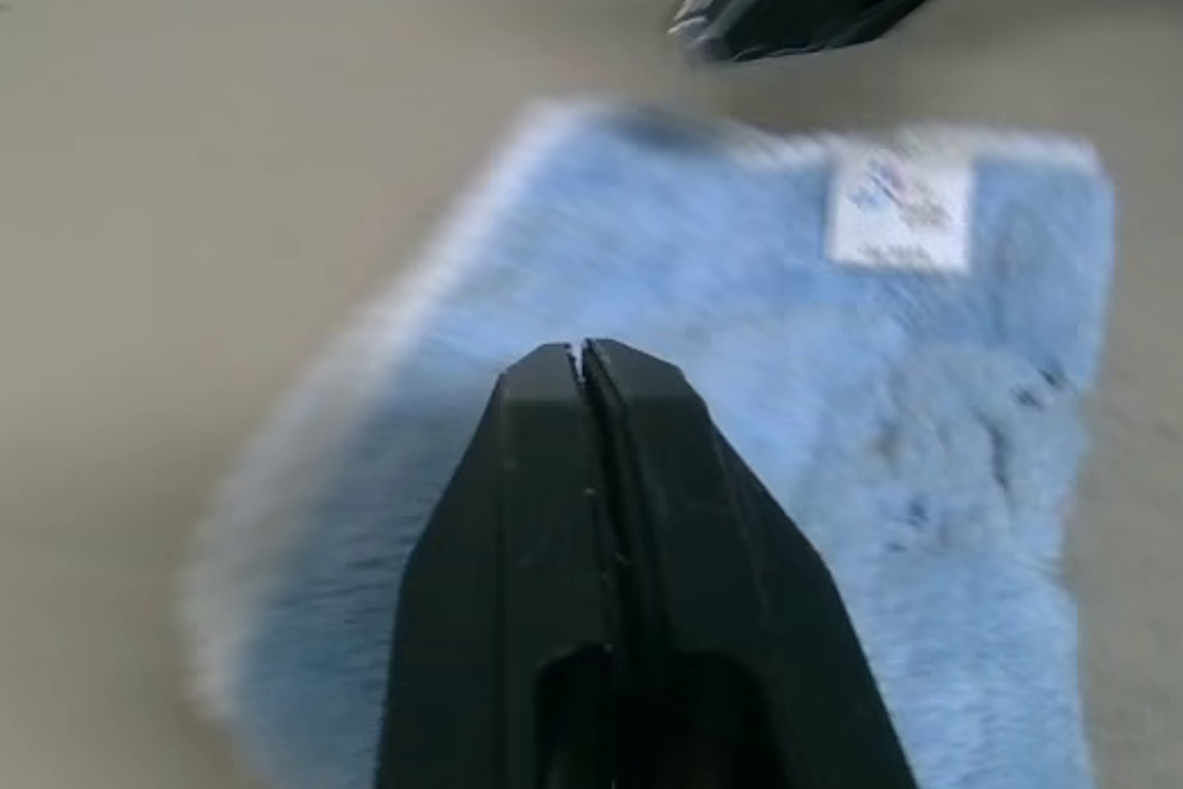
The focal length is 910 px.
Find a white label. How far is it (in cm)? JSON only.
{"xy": [897, 207], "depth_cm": 15.8}
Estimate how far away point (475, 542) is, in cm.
6.7
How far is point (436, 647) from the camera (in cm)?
6.0
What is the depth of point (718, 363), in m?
0.146
